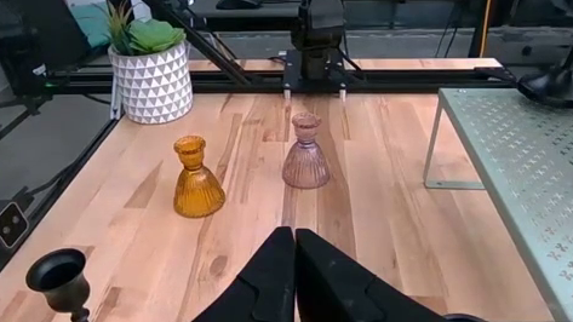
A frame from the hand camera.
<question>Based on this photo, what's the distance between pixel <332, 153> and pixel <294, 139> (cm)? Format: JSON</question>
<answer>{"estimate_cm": 7.3}</answer>
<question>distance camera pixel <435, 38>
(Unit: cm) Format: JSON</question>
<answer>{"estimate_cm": 300.1}</answer>
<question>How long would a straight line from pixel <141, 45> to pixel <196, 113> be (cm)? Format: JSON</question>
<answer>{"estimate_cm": 15.9}</answer>
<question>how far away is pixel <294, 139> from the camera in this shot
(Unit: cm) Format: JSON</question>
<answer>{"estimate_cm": 66.5}</answer>
